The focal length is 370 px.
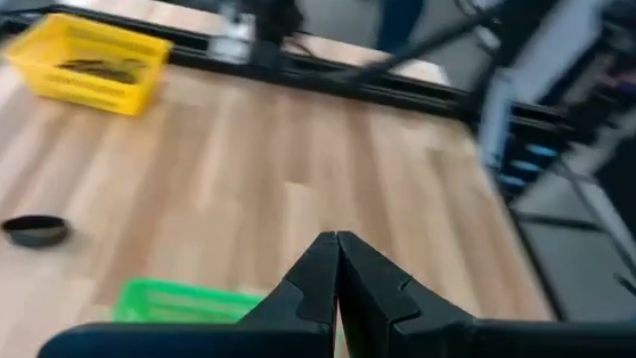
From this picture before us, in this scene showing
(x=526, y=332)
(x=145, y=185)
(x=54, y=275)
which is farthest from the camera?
(x=145, y=185)

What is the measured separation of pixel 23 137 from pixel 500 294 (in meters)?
0.57

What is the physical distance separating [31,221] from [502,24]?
0.62 meters

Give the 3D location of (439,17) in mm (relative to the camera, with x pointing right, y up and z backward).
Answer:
(1068, 1423, -3304)

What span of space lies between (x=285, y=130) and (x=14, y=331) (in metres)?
0.36

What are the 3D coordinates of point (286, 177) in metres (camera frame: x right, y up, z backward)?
(-0.040, 0.002, -0.467)

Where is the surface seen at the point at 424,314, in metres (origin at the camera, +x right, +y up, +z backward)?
(0.017, -0.022, -0.060)

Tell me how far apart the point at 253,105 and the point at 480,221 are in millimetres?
358

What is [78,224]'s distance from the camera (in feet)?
1.16

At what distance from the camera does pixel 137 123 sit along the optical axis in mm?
459

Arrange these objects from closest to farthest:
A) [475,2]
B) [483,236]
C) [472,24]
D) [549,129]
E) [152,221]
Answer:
[152,221], [483,236], [472,24], [549,129], [475,2]

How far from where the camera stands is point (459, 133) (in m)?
0.64

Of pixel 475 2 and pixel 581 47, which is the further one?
pixel 475 2

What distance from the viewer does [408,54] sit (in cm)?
56.2

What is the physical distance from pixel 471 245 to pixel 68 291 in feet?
1.45

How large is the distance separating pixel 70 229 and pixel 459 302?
409mm

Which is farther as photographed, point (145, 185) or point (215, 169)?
point (215, 169)

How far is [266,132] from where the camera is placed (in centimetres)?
51.1

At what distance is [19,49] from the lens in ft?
1.38

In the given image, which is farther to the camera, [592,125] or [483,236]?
[592,125]

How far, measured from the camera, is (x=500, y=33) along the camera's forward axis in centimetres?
55.0

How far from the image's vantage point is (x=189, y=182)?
0.42 metres

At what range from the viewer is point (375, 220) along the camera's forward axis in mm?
457
